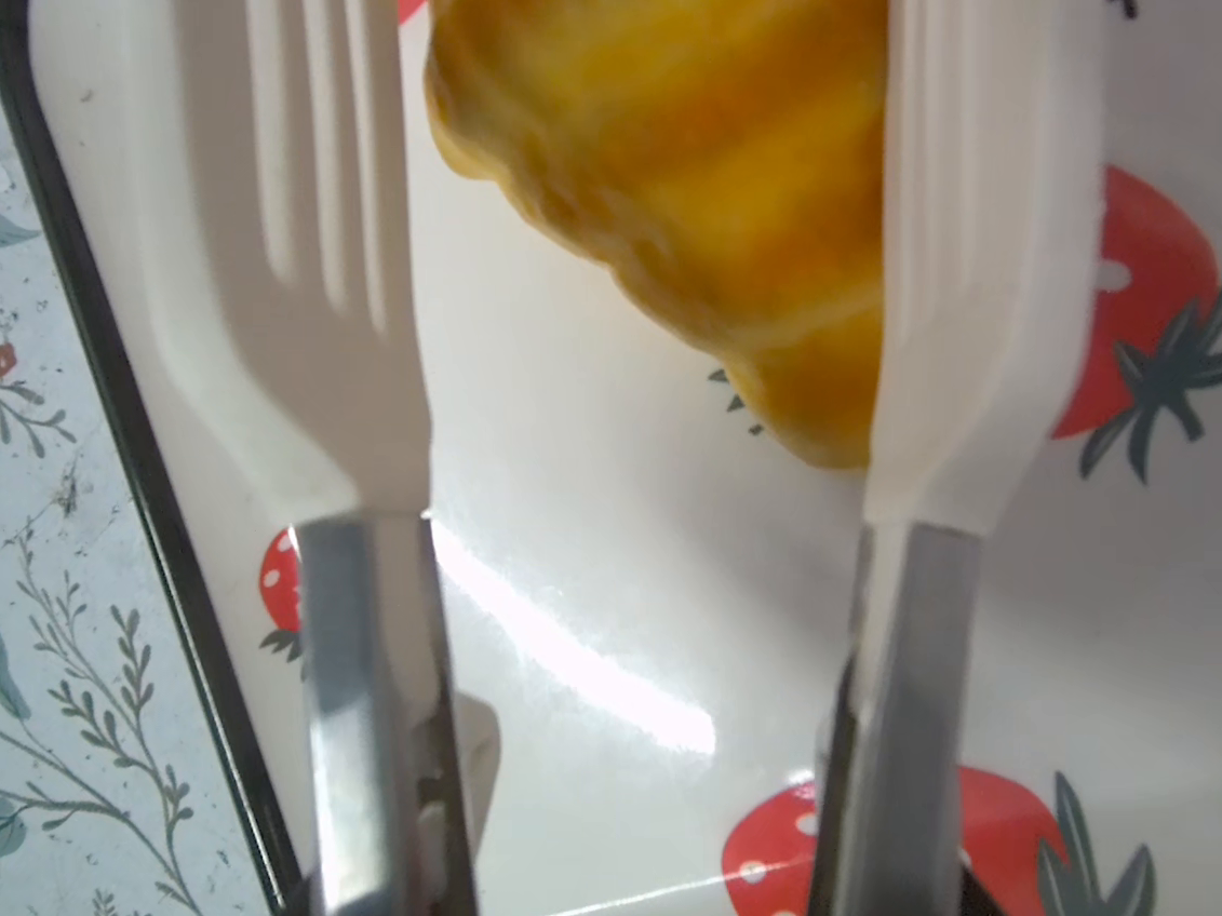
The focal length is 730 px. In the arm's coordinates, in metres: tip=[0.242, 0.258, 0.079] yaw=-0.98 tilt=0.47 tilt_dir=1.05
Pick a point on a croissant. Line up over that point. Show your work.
Croissant: pixel (657, 81)
Spot straight below the gripper: (697, 636)
Gap right in the picture ≈ 0.002 m
Gap up in the picture ≈ 0.089 m
Picture right, in the arm's axes = (cos(yaw), sin(yaw)) = (cos(-0.98), sin(-0.98)) = (0.557, -0.830)
Picture up, in the arm's axes = (-sin(yaw), cos(yaw)) = (0.830, 0.557)
Move = gap right × picture right + gap up × picture up = 0.002 × (0.557, -0.830) + 0.089 × (0.830, 0.557) = (0.075, 0.048) m
Target = tip + move = (0.242, 0.258) + (0.075, 0.048) = (0.317, 0.306) m
Length of the move = √(0.075² + 0.048²) = 0.089 m
Lined up before the move (within 0.02 m)? 0.089 ≥ 0.02, so no
